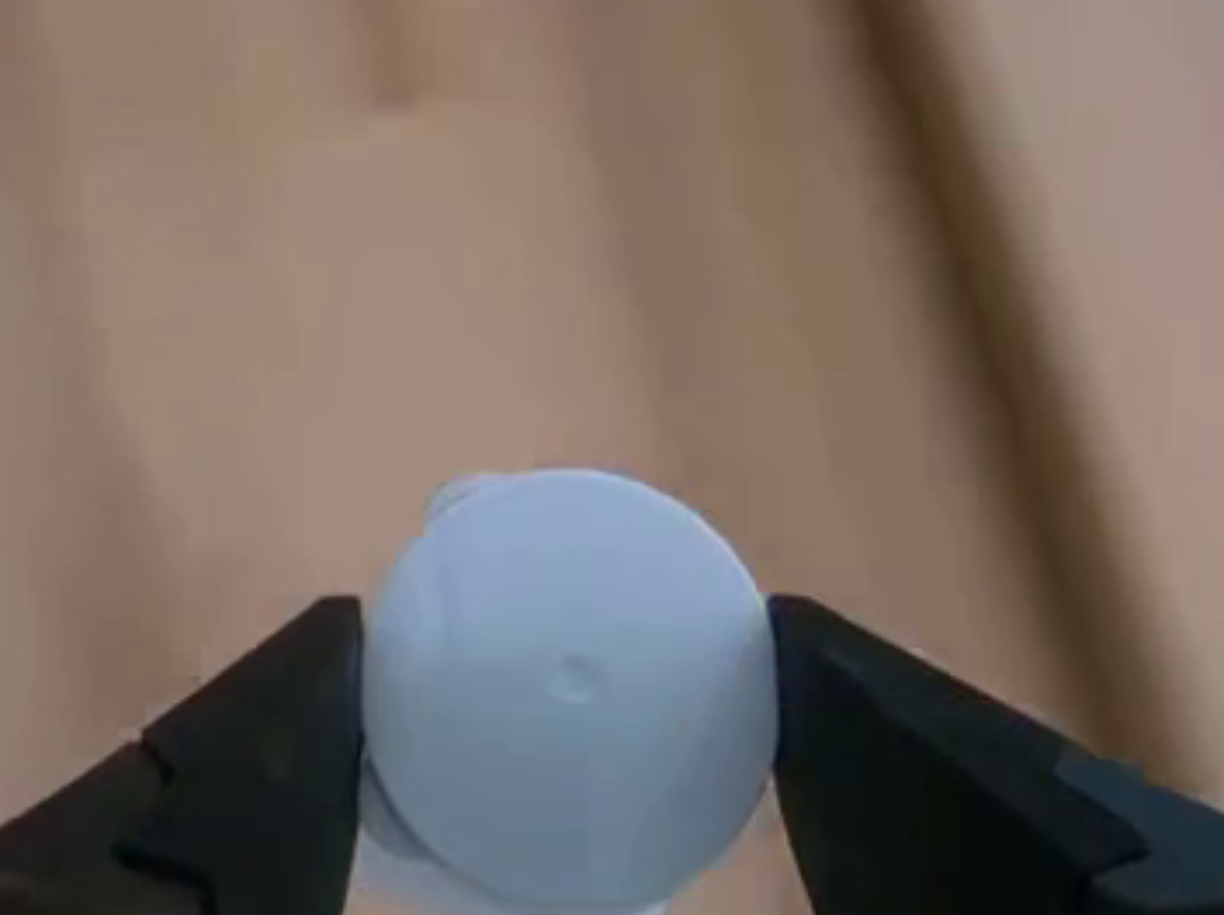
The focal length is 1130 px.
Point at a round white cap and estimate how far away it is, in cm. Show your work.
Position in the image: (566, 635)
Edge pixels: (568, 473), (568, 913)
Span in pixels = 913 - 473 = 440 px
Actual span ~ 3.7 cm
Distance = focal length * actual span / span in pixels = 1130 * 3.7 / 440 = 9.5 cm
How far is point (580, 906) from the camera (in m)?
0.09
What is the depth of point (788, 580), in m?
0.26
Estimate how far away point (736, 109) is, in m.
0.28
